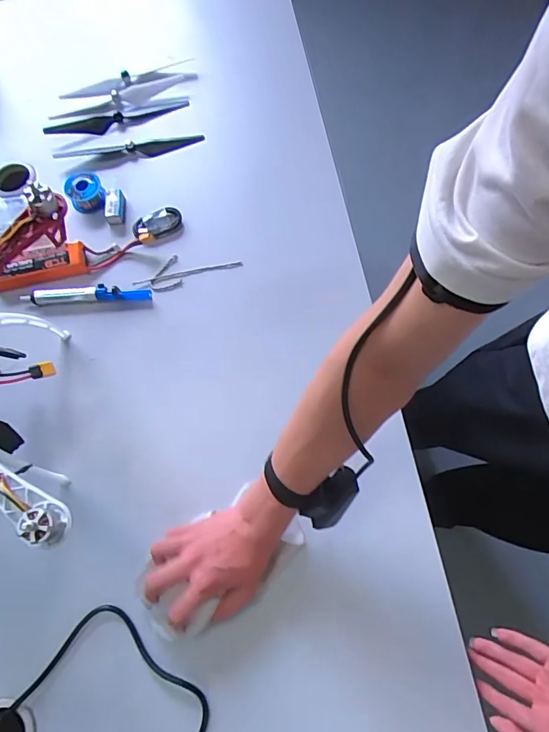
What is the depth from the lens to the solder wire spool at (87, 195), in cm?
70.9
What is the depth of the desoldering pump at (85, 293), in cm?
65.8
